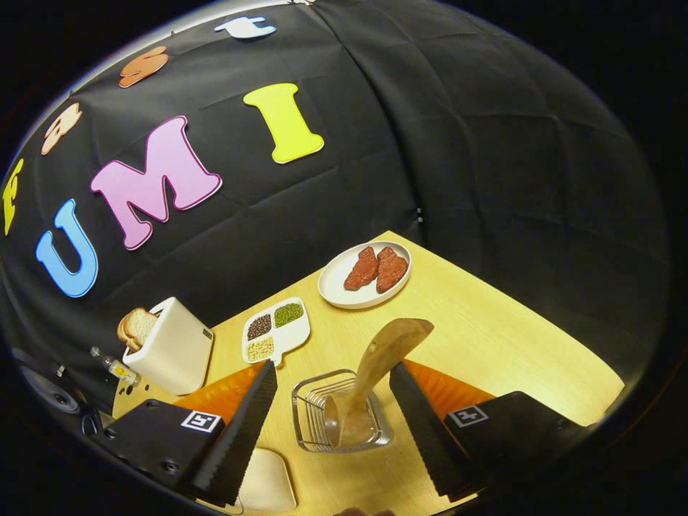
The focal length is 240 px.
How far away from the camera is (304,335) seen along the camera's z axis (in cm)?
38.1

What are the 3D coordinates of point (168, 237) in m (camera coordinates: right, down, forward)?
(-0.484, -0.068, 0.500)

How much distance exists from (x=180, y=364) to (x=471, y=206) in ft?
3.086

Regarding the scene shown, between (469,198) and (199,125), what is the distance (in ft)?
2.839

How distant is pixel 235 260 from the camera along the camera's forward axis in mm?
613

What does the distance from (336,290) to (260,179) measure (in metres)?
0.406

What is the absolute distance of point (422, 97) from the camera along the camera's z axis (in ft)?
1.783

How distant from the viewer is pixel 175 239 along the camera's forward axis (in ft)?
1.678

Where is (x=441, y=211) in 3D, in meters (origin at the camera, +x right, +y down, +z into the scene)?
(0.360, -0.197, 0.783)

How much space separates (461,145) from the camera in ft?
1.878

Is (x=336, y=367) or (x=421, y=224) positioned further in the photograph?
(x=421, y=224)

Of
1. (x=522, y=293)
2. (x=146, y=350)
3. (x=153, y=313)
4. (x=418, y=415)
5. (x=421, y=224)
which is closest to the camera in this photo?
(x=418, y=415)

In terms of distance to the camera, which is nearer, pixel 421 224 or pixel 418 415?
pixel 418 415

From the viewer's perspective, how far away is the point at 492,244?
68.0 centimetres

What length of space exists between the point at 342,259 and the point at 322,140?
0.424 meters

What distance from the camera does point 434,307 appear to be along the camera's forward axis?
13.25 inches

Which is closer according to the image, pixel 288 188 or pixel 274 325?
pixel 274 325

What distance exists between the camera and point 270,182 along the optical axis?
594mm

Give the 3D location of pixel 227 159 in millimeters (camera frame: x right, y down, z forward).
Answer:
(-311, -308, 516)

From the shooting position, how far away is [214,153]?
49.3 centimetres

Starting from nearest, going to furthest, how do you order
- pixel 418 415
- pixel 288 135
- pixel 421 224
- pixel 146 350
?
pixel 418 415
pixel 146 350
pixel 288 135
pixel 421 224

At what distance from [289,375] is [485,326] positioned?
312 millimetres

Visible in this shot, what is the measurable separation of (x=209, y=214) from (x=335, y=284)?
0.405 metres
